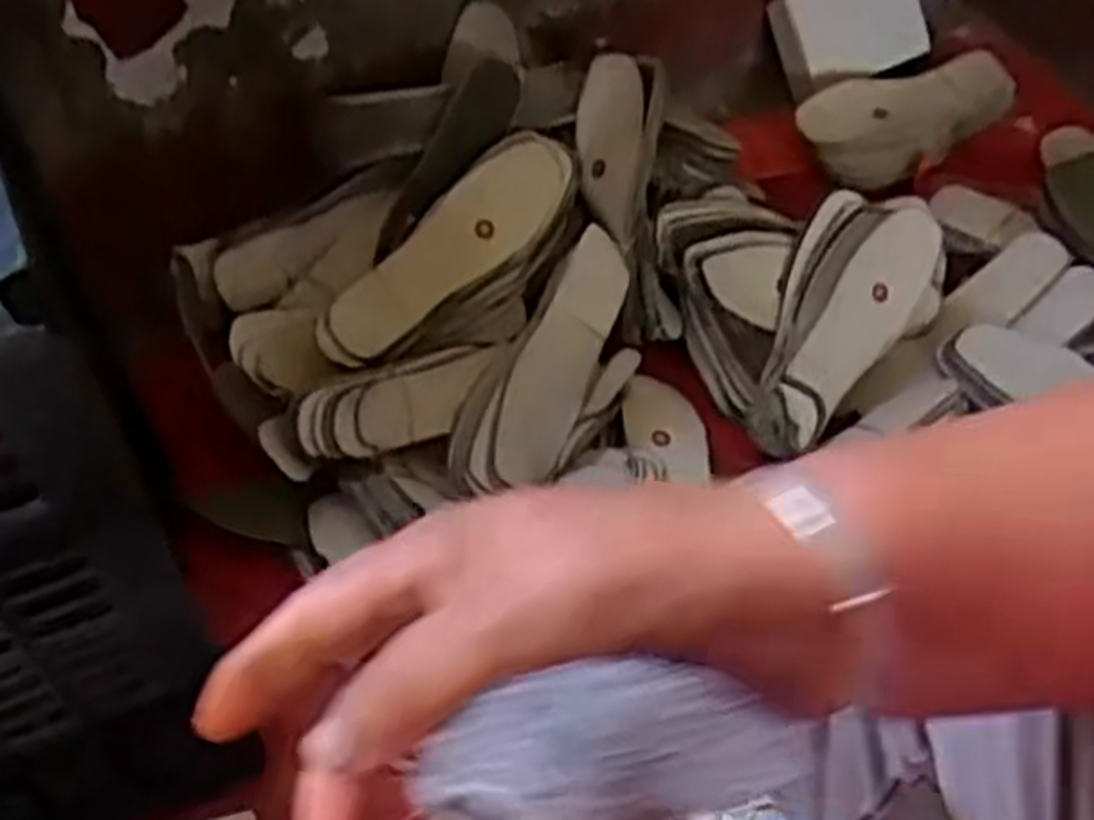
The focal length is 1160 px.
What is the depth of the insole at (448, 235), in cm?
94.4
